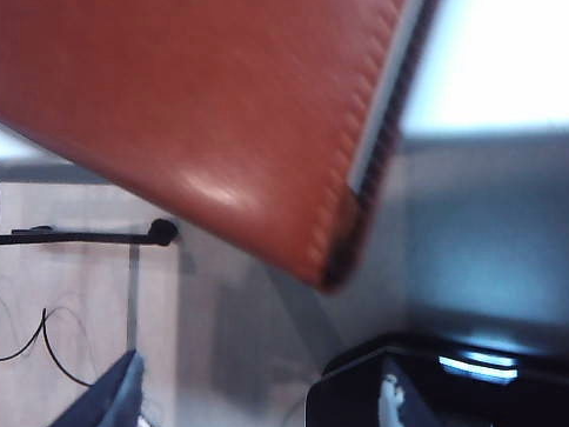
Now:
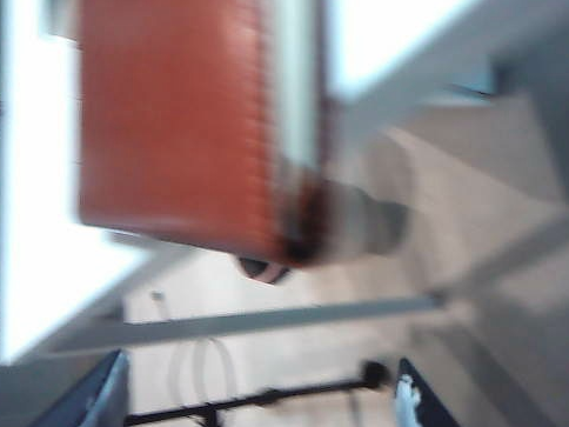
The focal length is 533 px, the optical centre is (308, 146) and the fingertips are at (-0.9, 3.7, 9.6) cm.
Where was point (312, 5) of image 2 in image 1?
[411, 31]
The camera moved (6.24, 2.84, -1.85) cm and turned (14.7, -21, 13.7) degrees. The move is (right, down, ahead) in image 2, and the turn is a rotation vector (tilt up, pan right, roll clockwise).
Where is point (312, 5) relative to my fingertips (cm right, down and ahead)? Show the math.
Match in image 1: (411, 31)
Lens distortion: small
Corrected for the turn = (411, 31) rotated by (-14.7, 21, -13.7) degrees = (613, 115)
Shift in x = 613 - 312 = 301 px
Pixels from centre = 613 - 308 = 305 px
Depth = (focal length * move right - pixels from centre * move ahead) / shift = (533 * 6.24 - 305 * (-1.85)) / 301 = (3325.92 - (-564.25)) / 301 = 3890.17 / 301 = 12.9 cm
Right of the camera = (x - centre x) * depth / focal length = (312 - 308) * 12.9 / 533 = 0.1 cm
Down from the camera = (y - centre y) * depth / focal length = (5 - 146) * 12.9 / 533 = -3.4 cm
From the fingertips = (right, down, depth) - fingertips = (0.1, -3.4, 12.9) - (-0.9, 3.7, 9.6) = (1.0, -7.1, 3.3) cm
Between the fingers? no
